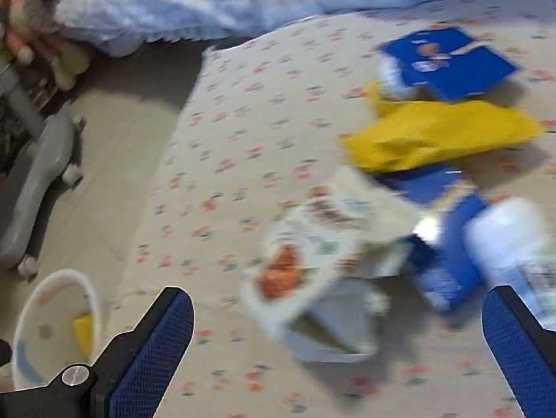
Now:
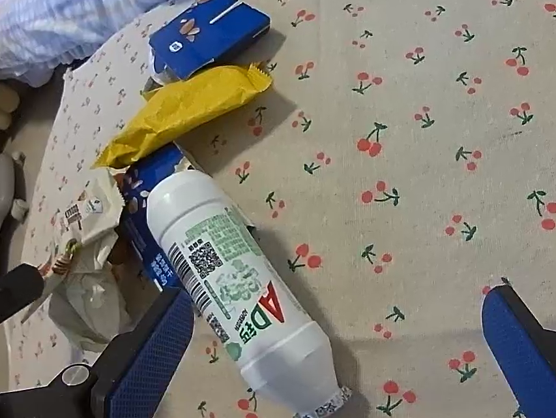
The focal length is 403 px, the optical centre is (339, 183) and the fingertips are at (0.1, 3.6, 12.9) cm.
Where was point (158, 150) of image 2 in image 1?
[425, 166]
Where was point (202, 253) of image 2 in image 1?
[544, 271]
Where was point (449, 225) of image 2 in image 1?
out of view
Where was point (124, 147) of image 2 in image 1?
[394, 154]
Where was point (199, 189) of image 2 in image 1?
[536, 216]
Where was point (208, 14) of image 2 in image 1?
[448, 44]
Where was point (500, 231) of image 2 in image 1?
out of view
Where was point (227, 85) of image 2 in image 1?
[503, 122]
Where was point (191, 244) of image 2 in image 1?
[533, 263]
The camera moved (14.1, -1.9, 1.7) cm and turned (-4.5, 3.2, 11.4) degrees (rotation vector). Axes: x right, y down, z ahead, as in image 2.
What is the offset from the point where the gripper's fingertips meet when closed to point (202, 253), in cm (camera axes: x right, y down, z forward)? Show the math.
Same point in image 1: (544, 271)
Lens distortion: too large to triangulate
Estimated depth ≈ 14.7 cm
Right of the camera ≈ -5.3 cm
Down from the camera ≈ 2.7 cm
Offset = (right, down, depth) - fingertips = (-5.3, 2.7, 14.7) - (0.1, 3.6, 12.9) = (-5.4, -0.9, 1.8) cm
Would closing now pinch that exact spot? no
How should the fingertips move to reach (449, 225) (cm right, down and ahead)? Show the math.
Same point in image 1: out of view, so can't triangulate
Estimated depth ≈ 16.8 cm
Right of the camera = (x - centre x) * depth / focal length = (449 - 339) * 16.8 / 403 = 4.6 cm
Down from the camera = (y - centre y) * depth / focal length = (225 - 183) * 16.8 / 403 = 1.8 cm
Offset = (right, down, depth) - fingertips = (4.6, 1.8, 16.8) - (0.1, 3.6, 12.9) = (4.5, -1.8, 3.9) cm
Would closing now pinch that exact spot? no
